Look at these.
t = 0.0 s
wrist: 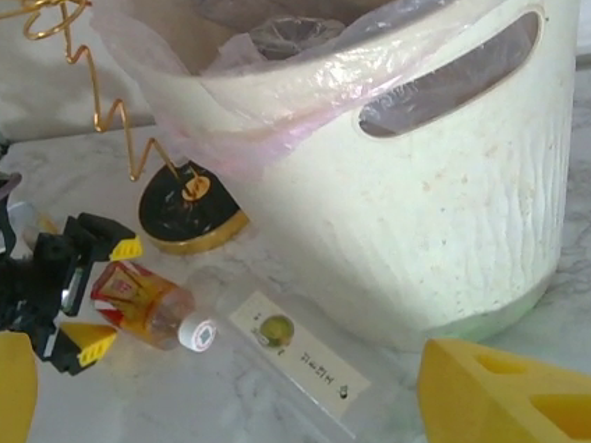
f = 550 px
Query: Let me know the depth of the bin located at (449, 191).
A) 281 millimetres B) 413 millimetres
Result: A)
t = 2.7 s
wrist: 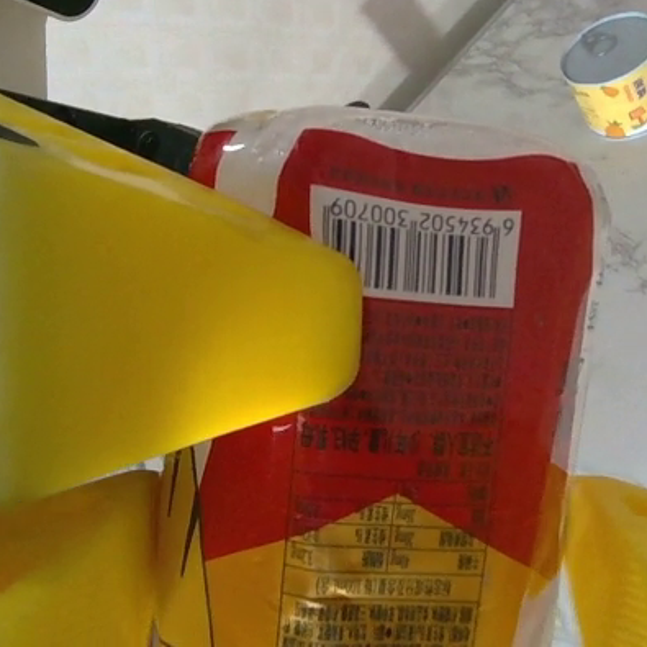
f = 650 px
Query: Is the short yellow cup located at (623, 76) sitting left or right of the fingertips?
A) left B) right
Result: B)
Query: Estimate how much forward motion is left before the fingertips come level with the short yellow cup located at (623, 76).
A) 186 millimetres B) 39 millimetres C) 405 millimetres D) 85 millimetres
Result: C)
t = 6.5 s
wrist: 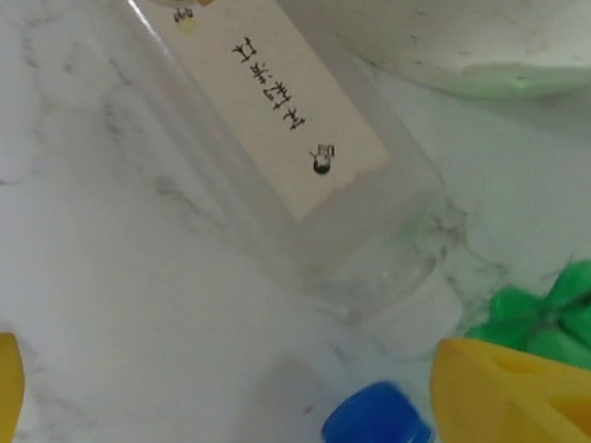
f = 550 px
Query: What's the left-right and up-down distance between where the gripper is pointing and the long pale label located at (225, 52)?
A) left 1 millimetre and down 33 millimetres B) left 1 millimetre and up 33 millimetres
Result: B)
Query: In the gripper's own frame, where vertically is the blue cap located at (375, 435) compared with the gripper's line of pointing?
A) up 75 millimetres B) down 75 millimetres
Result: B)
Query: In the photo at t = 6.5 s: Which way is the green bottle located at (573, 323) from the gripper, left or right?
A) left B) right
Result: B)
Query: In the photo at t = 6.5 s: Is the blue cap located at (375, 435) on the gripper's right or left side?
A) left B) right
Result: B)
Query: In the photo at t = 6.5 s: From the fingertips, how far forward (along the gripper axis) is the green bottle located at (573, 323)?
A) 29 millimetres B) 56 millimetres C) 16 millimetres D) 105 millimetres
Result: B)
